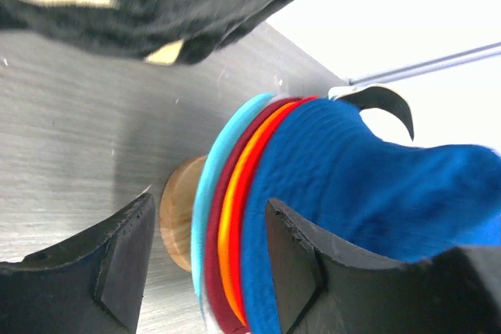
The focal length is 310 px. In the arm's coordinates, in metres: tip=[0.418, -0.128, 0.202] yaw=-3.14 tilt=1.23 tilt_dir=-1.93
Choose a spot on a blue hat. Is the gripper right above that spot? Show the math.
Blue hat: pixel (413, 201)
Where the gripper would land: (64, 214)
Offset right in the image ≈ 0.120 m
Offset up in the image ≈ 0.004 m
Image right, in the arm's axes = (cos(yaw), sin(yaw)) = (cos(-3.14), sin(-3.14)) = (-1.000, -0.002)
Image up, in the arm's axes = (-sin(yaw), cos(yaw)) = (0.002, -1.000)
Move = offset right * image right + offset up * image up = 0.120 * (-1.000, -0.002) + 0.004 * (0.002, -1.000) = (-0.120, -0.004) m
Target = tip + move = (0.418, -0.128) + (-0.120, -0.004) = (0.298, -0.132) m
Length of the move = sqrt((-0.120)^2 + (-0.004)^2) = 0.120 m
Lined up (within 0.02 m)? 0.120 >= 0.02, so no
